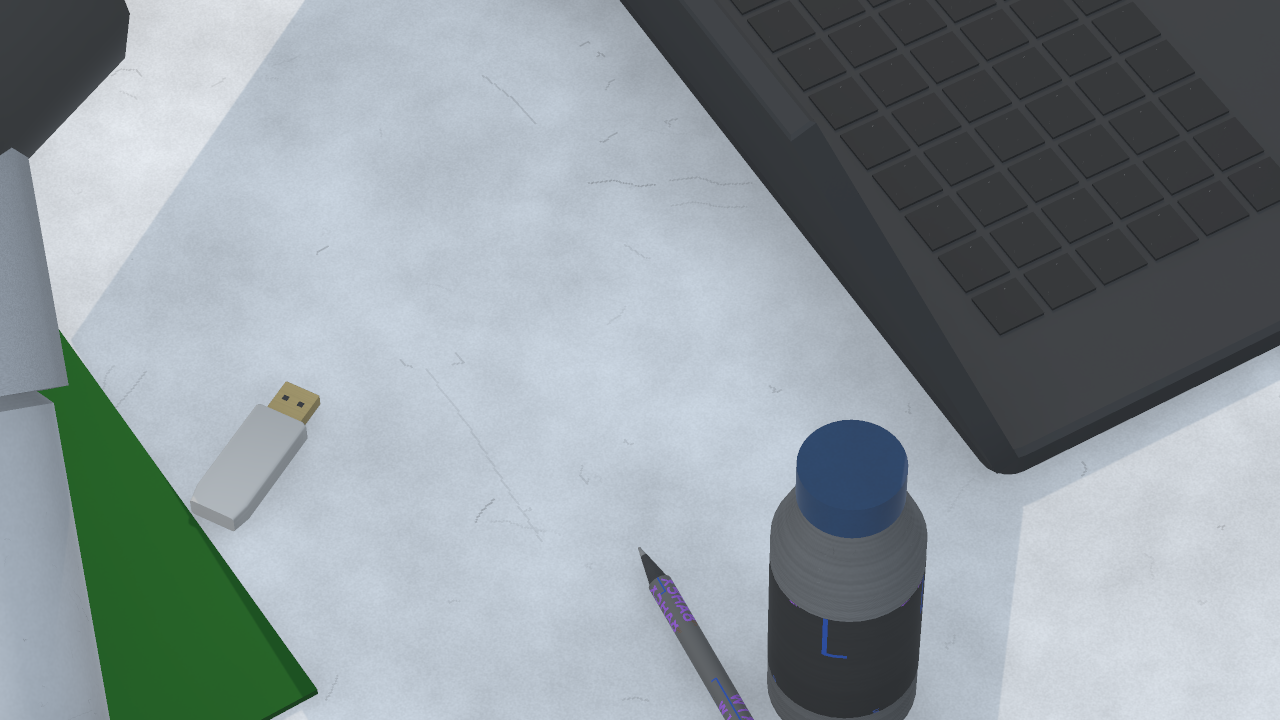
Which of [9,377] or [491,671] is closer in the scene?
[9,377]

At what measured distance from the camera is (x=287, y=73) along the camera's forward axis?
1.340m

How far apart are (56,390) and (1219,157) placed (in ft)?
1.207

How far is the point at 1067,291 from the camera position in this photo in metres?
1.265

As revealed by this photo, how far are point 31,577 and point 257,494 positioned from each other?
0.416m

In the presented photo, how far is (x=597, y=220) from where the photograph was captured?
1.301 m

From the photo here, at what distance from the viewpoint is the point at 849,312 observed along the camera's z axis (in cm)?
127.7

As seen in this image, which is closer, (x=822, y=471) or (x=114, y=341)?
(x=822, y=471)

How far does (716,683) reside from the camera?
3.894 ft

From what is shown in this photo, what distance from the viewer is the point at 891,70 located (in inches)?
51.97

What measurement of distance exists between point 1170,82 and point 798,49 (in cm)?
11.9

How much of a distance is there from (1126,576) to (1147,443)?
4.9 cm

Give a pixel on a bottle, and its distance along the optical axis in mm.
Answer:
(846, 580), 1119 mm

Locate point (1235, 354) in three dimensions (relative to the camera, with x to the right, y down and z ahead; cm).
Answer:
(18.0, -0.2, 125.4)

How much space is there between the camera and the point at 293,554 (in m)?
1.224

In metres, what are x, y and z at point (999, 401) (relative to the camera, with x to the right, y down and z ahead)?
(0.108, 0.012, 1.241)

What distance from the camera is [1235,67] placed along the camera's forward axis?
4.331ft

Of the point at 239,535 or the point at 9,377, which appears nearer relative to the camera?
the point at 9,377
